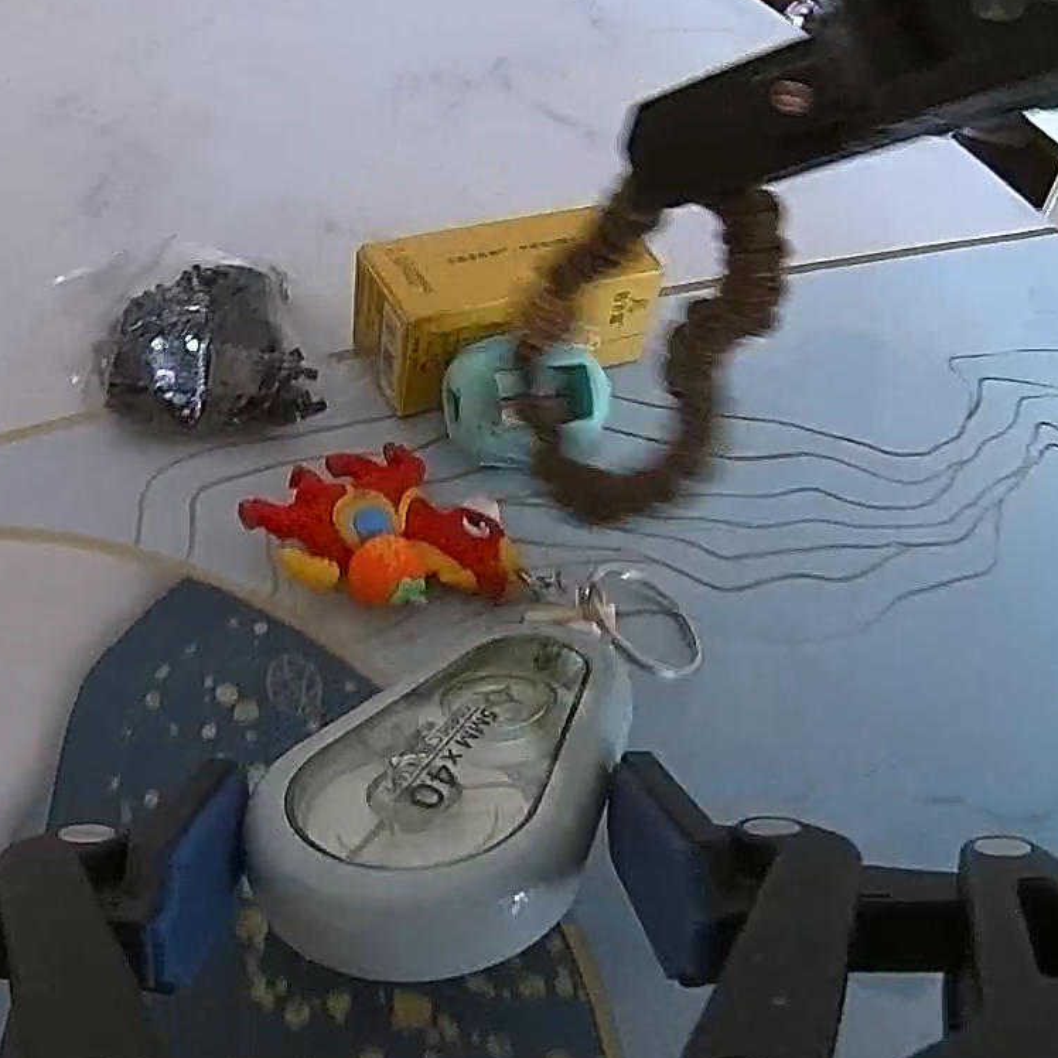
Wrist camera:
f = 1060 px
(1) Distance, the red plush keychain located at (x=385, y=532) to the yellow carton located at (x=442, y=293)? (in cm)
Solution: 5.9
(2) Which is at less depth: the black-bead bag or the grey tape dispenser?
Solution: grey tape dispenser
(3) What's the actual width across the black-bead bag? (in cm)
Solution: 4.7
